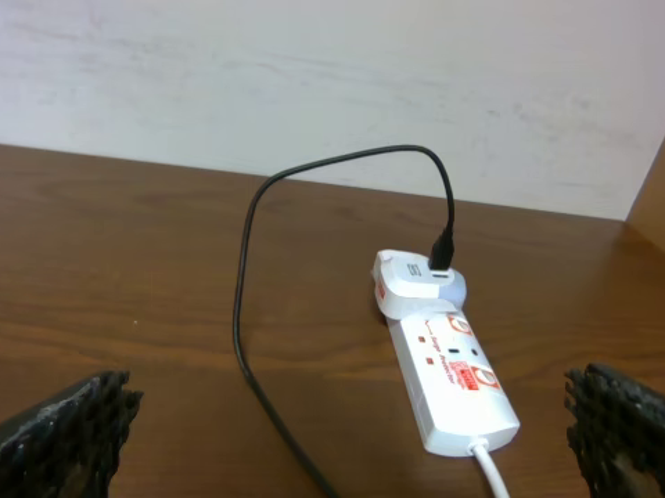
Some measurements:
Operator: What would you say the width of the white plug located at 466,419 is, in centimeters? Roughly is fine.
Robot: about 6 cm
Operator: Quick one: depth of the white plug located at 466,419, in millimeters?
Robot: about 268 mm
